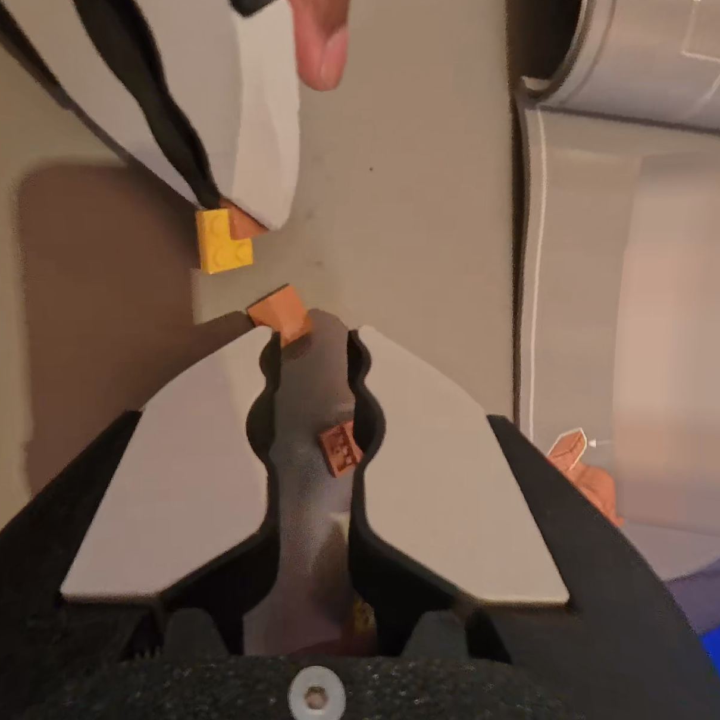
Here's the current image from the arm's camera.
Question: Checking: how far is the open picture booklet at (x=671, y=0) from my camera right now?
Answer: roughly 16.1 cm

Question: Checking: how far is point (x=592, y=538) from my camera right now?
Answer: roughly 7.5 cm

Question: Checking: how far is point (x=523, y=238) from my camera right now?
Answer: roughly 18.9 cm

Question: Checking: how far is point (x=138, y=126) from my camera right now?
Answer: roughly 11.2 cm

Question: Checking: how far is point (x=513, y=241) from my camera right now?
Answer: roughly 18.8 cm

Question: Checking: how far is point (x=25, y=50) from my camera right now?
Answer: roughly 10.9 cm

